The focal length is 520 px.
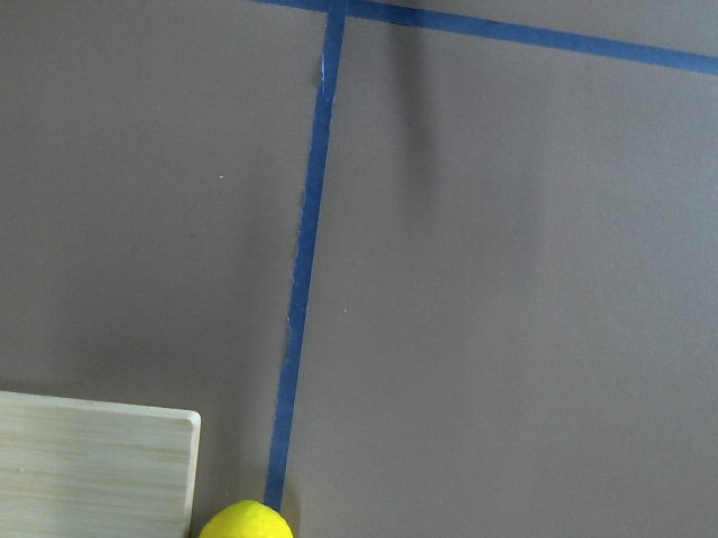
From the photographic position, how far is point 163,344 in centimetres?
28.6

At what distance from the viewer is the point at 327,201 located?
0.955 feet

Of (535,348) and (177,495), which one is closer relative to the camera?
(177,495)

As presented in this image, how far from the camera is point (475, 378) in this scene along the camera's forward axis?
296mm

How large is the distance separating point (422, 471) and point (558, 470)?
7.9 cm

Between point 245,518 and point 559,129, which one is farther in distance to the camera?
point 559,129

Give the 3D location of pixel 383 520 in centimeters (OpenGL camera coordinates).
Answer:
(1.3, -14.3, -29.3)

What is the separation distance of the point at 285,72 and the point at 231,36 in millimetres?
36

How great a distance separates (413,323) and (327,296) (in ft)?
0.17

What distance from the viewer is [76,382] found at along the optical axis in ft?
0.93

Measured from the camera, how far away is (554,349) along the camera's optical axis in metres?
0.30

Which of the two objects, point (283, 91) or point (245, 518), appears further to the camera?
point (283, 91)

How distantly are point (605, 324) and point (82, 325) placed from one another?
0.967 ft

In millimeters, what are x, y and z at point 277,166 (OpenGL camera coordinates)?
(-46, 56, -290)

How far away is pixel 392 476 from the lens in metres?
0.29

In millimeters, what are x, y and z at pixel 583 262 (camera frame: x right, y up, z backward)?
(129, 3, -300)

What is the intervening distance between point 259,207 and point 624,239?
21.1 cm

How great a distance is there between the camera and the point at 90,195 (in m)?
0.28

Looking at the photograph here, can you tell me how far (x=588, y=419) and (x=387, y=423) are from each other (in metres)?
0.12

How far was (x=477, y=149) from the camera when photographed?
296 mm

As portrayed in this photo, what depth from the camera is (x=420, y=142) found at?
11.57 inches
